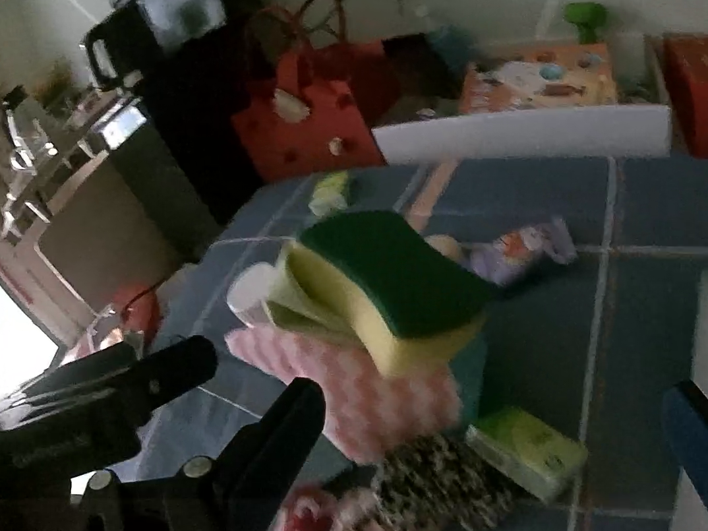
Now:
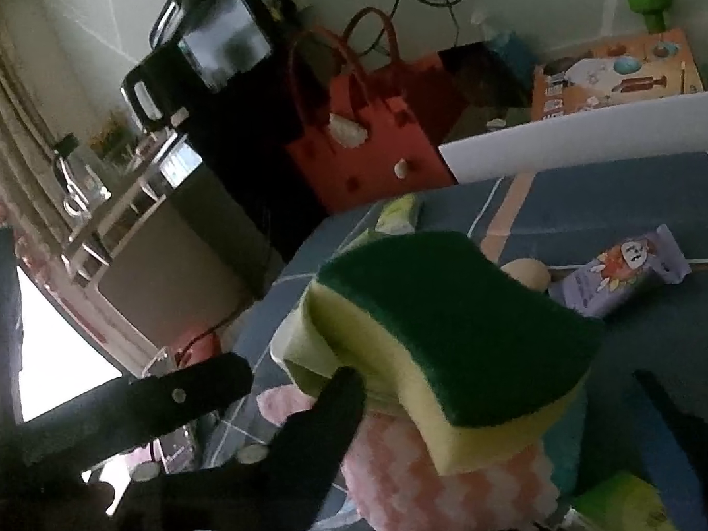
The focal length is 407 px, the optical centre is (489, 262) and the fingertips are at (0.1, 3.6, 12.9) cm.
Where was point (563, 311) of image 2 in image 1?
[471, 274]
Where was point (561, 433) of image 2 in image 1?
[466, 365]
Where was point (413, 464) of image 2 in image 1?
[357, 379]
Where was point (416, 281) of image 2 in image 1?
[365, 245]
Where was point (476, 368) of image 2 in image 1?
[408, 303]
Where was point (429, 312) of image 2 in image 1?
[375, 267]
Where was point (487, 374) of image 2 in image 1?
[415, 307]
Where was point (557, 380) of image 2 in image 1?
[465, 312]
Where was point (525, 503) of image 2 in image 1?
[440, 411]
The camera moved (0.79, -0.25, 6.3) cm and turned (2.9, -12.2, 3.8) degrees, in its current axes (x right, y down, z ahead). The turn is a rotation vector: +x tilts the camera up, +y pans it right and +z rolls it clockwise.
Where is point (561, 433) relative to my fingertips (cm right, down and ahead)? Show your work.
Same point in image 1: (466, 365)
Lens distortion: too large to triangulate
Depth by eye ≈ 18.2 cm
Right of the camera ≈ 3.5 cm
Down from the camera ≈ 8.2 cm
From the fingertips = (right, down, depth) − fingertips = (3.5, 8.2, 18.2) − (0.1, 3.6, 12.9) = (3.4, 4.6, 5.3) cm
Between the fingers? no
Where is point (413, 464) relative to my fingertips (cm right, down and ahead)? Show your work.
Same point in image 1: (357, 379)
Lens distortion: too large to triangulate
Depth by eye ≈ 13.4 cm
Right of the camera ≈ -2.8 cm
Down from the camera ≈ 7.4 cm
From the fingertips = (right, down, depth) − fingertips = (-2.8, 7.4, 13.4) − (0.1, 3.6, 12.9) = (-2.9, 3.8, 0.5) cm
Between the fingers? no
